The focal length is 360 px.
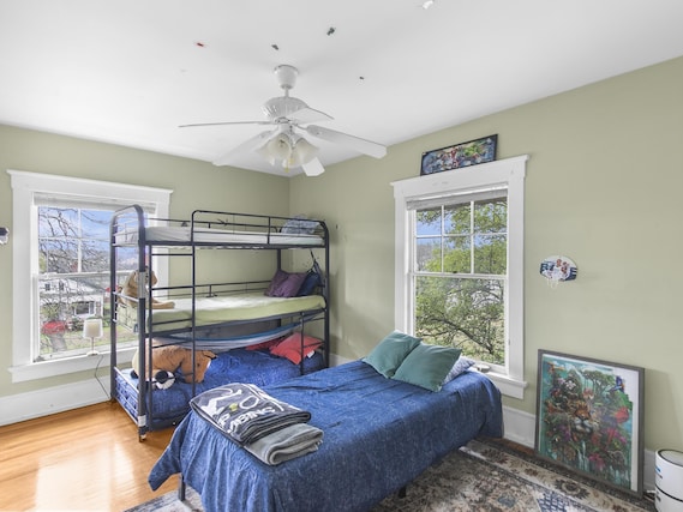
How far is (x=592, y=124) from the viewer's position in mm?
2345

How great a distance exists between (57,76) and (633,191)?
141 inches

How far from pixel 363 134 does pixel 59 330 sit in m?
3.34

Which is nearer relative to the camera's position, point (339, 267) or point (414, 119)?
point (414, 119)

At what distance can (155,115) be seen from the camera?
282 centimetres

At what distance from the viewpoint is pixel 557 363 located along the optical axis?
247 centimetres

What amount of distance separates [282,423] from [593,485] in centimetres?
197

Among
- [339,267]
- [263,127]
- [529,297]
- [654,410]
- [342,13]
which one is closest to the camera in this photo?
[342,13]

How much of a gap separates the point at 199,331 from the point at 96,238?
145 centimetres

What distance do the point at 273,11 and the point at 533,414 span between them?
9.89 ft

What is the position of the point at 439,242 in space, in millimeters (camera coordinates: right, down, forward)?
(904, -122, 3312)

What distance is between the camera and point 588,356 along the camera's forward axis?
2377 millimetres

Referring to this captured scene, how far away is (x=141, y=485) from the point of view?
2.29m

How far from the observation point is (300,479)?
1607 millimetres

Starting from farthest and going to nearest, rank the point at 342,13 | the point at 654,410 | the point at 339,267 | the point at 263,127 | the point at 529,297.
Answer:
the point at 339,267 > the point at 263,127 > the point at 529,297 > the point at 654,410 > the point at 342,13

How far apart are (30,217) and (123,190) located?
29.5 inches

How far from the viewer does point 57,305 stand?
3.38 metres

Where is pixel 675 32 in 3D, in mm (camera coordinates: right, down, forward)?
(1672, -1119, 1794)

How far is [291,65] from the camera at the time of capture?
82.5 inches

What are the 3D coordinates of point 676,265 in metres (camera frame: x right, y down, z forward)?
(1.91, 0.05, 2.04)

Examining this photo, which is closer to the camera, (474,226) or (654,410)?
(654,410)

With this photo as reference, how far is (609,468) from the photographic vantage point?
7.18 feet

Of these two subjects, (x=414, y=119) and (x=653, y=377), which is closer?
(x=653, y=377)
